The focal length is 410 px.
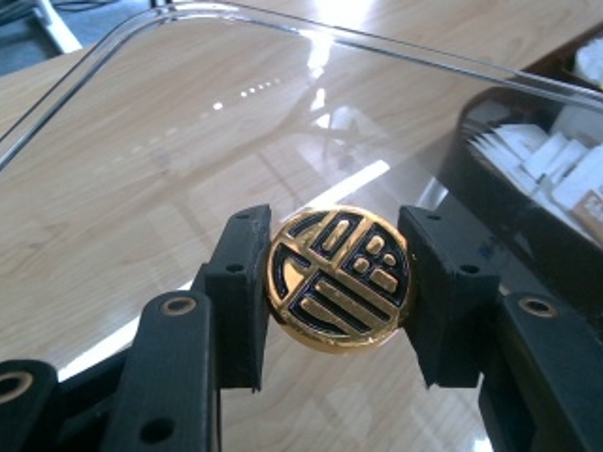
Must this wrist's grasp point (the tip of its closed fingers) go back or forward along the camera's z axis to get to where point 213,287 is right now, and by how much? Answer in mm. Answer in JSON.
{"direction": "back", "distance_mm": 37}

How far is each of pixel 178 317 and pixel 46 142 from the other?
30.3 centimetres

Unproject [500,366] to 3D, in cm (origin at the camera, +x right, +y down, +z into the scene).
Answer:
(3.5, 2.5, 7.2)

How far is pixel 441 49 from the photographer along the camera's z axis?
1.227ft

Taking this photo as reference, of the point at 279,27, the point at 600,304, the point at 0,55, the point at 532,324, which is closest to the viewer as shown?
the point at 532,324

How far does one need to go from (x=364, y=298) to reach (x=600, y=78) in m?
0.289

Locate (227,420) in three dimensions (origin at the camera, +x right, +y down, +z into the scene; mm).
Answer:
(-35, 92, 193)

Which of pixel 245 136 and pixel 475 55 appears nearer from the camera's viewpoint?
pixel 245 136

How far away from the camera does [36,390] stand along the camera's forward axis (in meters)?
0.054

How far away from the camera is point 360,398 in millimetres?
199

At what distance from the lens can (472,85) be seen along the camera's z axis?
0.343 m

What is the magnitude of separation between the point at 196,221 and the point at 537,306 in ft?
0.717

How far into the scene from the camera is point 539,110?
278mm

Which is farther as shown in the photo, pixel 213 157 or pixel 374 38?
pixel 374 38

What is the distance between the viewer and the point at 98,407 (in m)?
0.064

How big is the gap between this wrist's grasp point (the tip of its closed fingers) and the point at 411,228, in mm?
26

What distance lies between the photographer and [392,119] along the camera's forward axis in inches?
12.53

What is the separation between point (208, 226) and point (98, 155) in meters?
0.110

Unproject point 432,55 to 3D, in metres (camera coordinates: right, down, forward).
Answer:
(0.117, -0.153, 0.368)

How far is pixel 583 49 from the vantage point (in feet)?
0.893

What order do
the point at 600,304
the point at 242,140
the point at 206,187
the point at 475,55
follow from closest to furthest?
the point at 600,304 < the point at 206,187 < the point at 242,140 < the point at 475,55

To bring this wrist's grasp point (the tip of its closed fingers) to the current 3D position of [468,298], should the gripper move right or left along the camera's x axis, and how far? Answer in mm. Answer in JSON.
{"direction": "right", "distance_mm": 22}

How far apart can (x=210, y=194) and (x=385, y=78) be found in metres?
0.186

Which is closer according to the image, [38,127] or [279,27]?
[38,127]

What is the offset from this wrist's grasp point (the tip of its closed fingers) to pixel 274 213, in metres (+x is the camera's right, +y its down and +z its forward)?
(-0.026, -0.015, 0.151)

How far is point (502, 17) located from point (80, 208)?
0.422m

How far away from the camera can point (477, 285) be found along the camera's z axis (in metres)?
0.074
